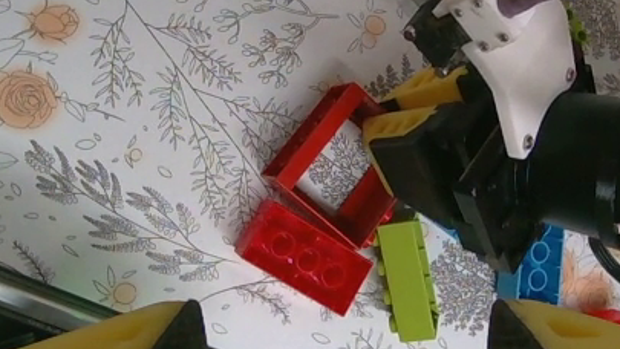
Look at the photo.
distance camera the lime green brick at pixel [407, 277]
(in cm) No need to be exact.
31 centimetres
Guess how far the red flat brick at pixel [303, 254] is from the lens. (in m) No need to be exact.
0.30 metres
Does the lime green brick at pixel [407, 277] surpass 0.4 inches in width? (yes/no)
yes
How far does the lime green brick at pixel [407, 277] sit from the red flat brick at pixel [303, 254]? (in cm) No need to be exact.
6 centimetres
